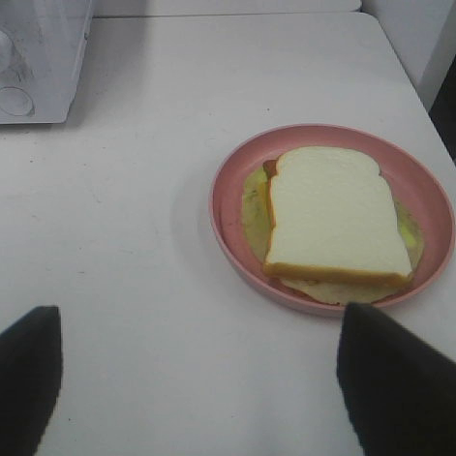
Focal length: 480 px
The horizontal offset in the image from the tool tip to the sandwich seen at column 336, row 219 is 11.3 centimetres to the right.
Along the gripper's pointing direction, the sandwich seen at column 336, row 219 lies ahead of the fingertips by 25.3 centimetres.
